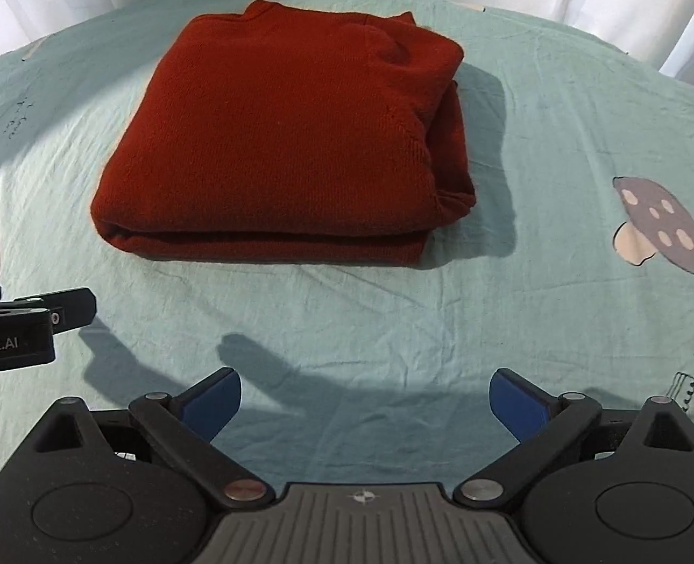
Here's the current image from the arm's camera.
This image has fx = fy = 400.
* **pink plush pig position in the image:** not in view
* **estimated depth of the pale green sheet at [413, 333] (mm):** 218
